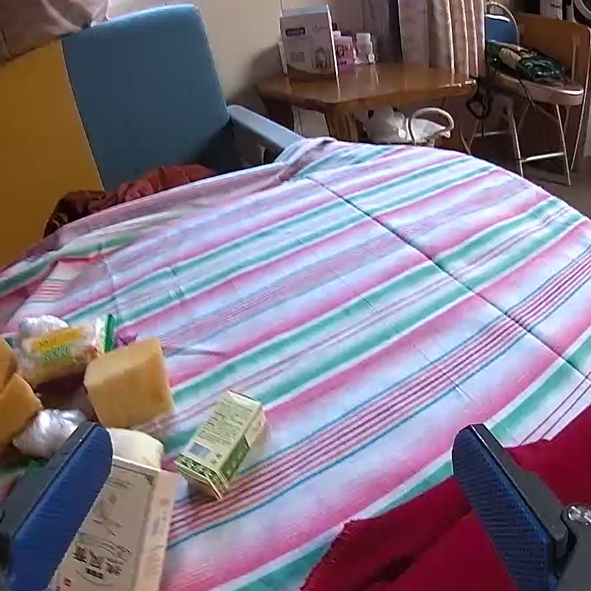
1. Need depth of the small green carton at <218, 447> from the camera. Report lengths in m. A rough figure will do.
approx. 0.26 m
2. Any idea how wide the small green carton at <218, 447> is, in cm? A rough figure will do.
approx. 4 cm
